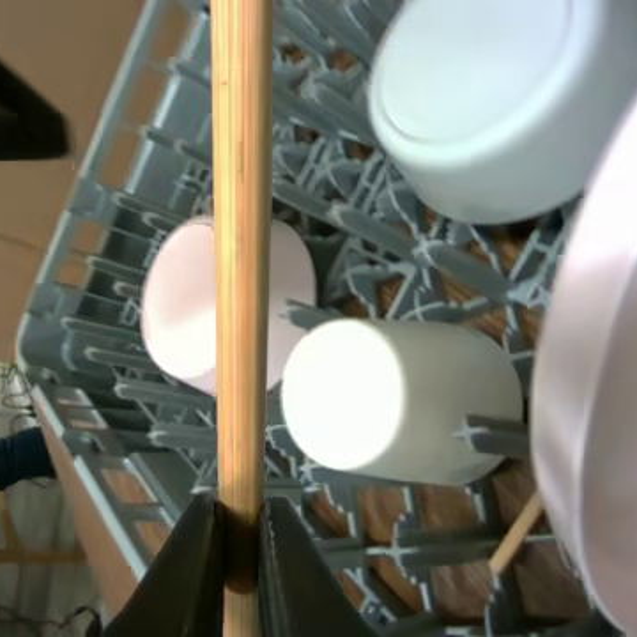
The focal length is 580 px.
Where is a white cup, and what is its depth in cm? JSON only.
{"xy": [388, 381], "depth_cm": 20.0}
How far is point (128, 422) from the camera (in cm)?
46.4
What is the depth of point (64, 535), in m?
2.197
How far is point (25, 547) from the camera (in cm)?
227.3
